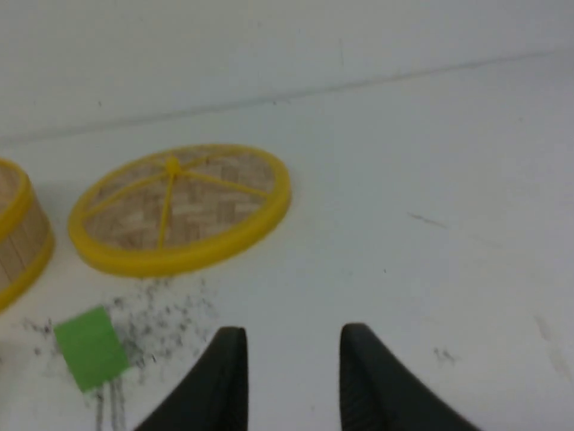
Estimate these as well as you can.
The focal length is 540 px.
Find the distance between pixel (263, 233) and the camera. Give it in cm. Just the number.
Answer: 48.0
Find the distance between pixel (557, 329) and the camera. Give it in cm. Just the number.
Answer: 34.8
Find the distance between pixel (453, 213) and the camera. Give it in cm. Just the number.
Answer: 47.3
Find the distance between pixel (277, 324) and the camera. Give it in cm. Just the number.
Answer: 38.8
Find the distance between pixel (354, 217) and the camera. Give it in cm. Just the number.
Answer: 49.0
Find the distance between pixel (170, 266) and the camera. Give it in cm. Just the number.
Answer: 45.1
